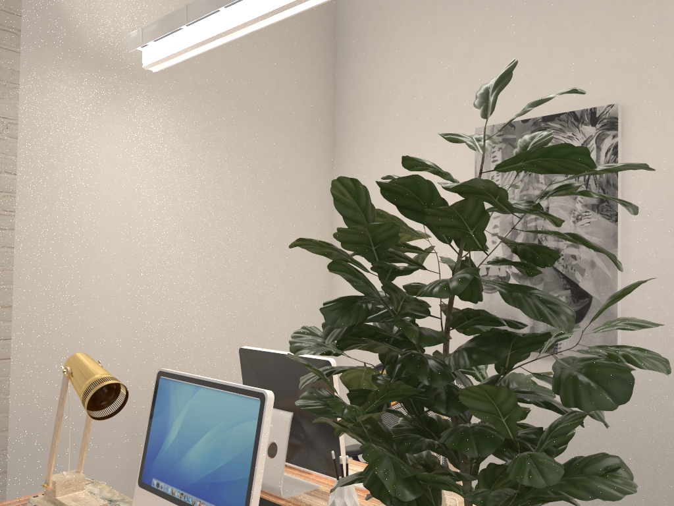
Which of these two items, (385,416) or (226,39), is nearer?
(226,39)

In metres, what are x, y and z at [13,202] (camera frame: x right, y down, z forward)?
(-1.35, -0.25, 2.44)

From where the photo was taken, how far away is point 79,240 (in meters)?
2.64

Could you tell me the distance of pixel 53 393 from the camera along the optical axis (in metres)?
2.55

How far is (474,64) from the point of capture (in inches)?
128

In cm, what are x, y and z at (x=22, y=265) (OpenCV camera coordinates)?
(-133, 1, 246)

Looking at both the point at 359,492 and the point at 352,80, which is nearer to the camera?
the point at 359,492

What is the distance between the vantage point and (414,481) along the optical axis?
2.13 feet

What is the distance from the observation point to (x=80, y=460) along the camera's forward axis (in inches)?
75.3

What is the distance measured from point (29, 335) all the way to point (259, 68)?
76.3 inches

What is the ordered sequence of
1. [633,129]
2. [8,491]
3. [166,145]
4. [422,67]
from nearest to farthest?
[8,491] → [633,129] → [166,145] → [422,67]

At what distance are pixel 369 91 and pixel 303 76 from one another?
17.0 inches

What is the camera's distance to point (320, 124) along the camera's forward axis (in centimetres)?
384

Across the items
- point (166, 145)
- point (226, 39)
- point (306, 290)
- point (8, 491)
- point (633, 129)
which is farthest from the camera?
point (306, 290)

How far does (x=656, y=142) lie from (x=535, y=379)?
1.26 meters

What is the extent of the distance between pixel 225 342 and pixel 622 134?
7.46 feet

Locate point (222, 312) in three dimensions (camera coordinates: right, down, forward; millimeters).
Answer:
(-637, 280, 3235)

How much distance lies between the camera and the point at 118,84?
2787 mm

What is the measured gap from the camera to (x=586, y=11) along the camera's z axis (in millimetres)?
2851

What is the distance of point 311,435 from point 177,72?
202 centimetres

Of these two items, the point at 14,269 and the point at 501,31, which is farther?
the point at 501,31

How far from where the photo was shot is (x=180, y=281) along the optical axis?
3.04m

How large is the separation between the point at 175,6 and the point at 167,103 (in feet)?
1.69
